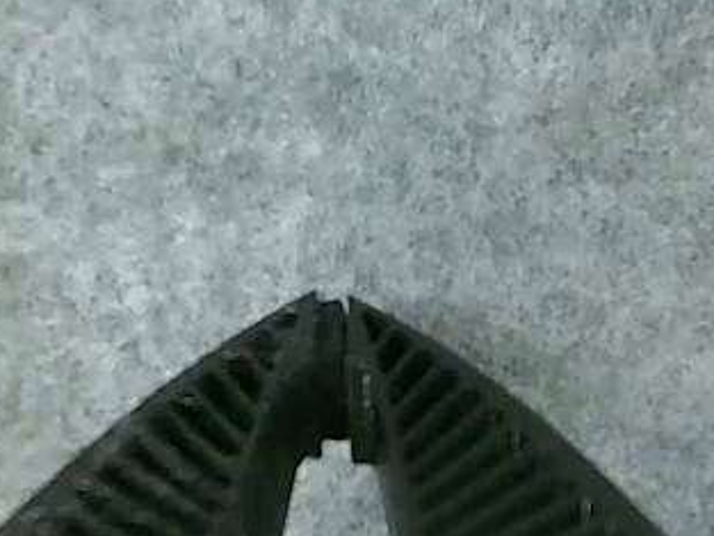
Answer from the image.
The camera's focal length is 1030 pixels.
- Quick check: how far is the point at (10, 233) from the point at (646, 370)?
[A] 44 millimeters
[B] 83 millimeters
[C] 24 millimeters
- [B]
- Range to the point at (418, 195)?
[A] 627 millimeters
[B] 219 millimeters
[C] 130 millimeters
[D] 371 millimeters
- [C]
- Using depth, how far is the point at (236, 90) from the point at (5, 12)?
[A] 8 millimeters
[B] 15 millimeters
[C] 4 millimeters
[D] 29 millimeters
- [D]
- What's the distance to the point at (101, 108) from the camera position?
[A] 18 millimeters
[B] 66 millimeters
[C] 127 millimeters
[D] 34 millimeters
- [C]
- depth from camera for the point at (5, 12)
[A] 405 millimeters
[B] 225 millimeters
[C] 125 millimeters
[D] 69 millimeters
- [C]
